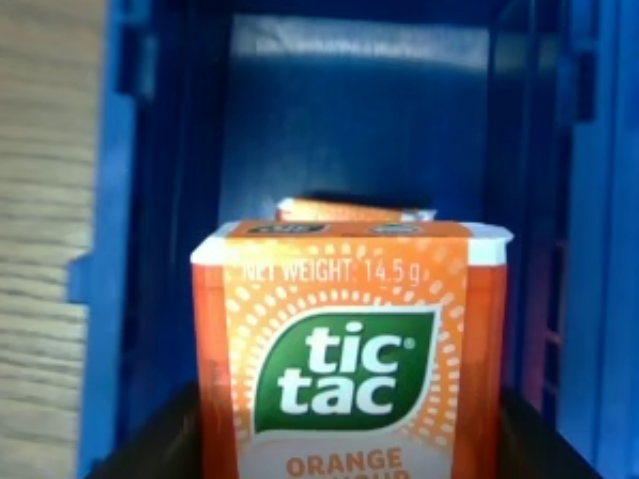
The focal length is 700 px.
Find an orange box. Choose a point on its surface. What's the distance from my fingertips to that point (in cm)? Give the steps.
Where the fingertips would meet: pixel (338, 427), depth ≈ 9.6 cm
Orange box: pixel (347, 308), depth ≈ 7.4 cm
Forward = object depth − fingertip depth = 7.4 − 9.6 = -2.2 cm
Right of the fingertips ≈ 0.1 cm
Down from the fingertips ≈ -2.1 cm
Total distance = √(forward² + right² + down²) = √((-2.2)² + 0.1² + (-2.1)²) = 3.0 cm
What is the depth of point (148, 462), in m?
0.065
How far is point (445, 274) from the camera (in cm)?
7.4
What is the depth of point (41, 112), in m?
0.221
